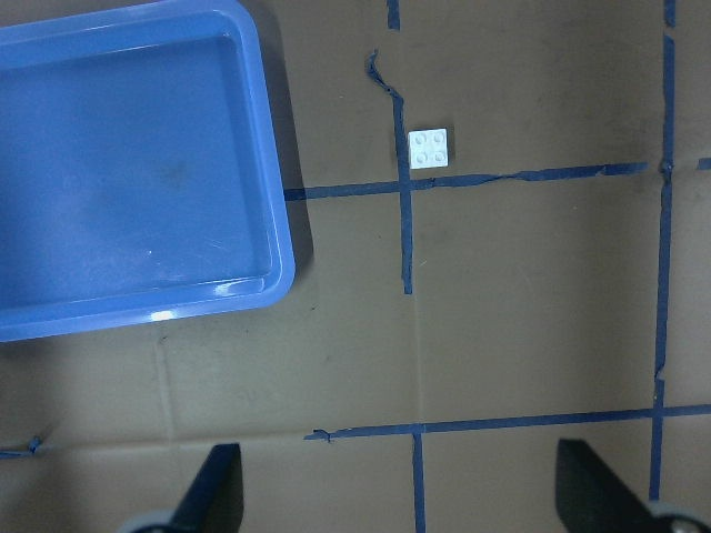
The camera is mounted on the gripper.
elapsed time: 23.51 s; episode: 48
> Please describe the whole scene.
The camera looks down on a brown, cardboard-like surface marked with strips of dark blue tape. A shallow blue tray sits at the upper left, and a small white brick with four studs lies beside a tape crossing near the top. Two dark gripper fingers show at the bottom edge.
> Camera-wise, the spot at pixel <313, 331> or the spot at pixel <128, 22>, which is closer?
The spot at pixel <128, 22>.
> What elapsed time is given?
23.51 s
> If you measured straight from the spot at pixel <286, 179> to the tray at <139, 178> with a ruler, what would you get, in mm? No need to be exact.
Around 135 mm.
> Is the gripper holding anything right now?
No, the gripper's fingers are apart with nothing held between them.
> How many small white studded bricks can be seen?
Just one
